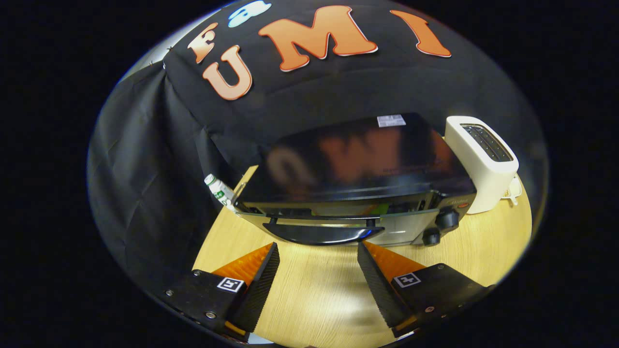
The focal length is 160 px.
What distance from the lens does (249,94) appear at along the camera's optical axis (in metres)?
0.54

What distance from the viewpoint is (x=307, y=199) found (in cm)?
16.7

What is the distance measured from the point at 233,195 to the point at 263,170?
23.5 centimetres

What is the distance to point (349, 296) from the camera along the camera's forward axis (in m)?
0.20

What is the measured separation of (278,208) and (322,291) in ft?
0.69

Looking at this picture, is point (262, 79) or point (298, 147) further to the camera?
point (262, 79)

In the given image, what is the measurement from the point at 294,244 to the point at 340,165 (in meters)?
0.25

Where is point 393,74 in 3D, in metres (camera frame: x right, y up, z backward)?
(0.253, 0.389, -0.347)

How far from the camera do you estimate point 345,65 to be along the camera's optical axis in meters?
0.37

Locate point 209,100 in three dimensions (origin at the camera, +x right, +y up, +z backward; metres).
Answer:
(-0.556, 0.483, -0.594)

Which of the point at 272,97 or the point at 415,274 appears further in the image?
the point at 272,97

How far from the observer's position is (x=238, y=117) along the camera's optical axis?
0.66 meters

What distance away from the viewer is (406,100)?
40.8 cm

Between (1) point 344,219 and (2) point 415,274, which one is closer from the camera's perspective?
(2) point 415,274

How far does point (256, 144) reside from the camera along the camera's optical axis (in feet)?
2.62

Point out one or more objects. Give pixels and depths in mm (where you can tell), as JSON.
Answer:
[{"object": "wooden table", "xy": [483, 251]}, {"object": "white toaster", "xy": [483, 162]}, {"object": "small bottle", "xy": [218, 191], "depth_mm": 382}, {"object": "door handle", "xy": [324, 234]}, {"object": "toaster oven", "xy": [357, 193], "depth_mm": 148}]

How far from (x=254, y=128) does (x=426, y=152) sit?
74.2cm

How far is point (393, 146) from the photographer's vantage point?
0.591 ft
